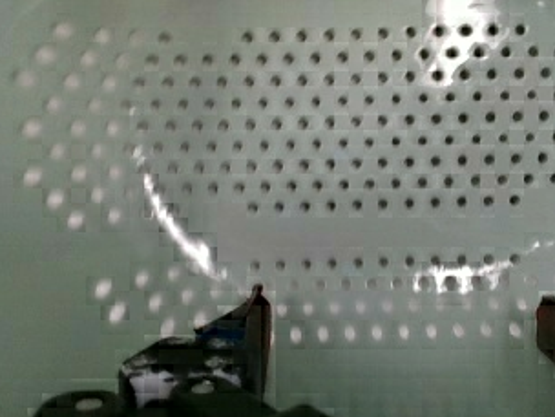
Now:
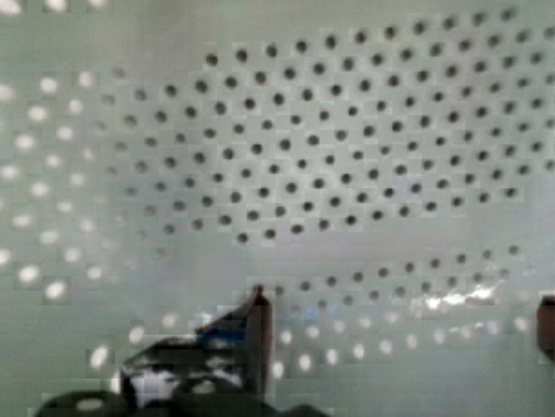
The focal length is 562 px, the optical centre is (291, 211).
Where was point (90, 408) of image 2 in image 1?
on the gripper
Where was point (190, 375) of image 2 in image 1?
on the gripper
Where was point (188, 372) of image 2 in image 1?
on the gripper
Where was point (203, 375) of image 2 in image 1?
on the gripper
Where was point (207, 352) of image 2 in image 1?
on the gripper
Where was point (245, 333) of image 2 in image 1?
on the gripper
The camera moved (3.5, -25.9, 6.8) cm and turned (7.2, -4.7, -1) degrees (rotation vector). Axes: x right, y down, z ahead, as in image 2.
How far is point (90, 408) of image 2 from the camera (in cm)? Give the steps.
In image 1: it moves with the camera, so can't triangulate
Depth ≈ 9.5 cm
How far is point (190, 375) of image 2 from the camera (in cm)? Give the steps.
In image 1: it moves with the camera, so can't triangulate
Depth ≈ 10.7 cm
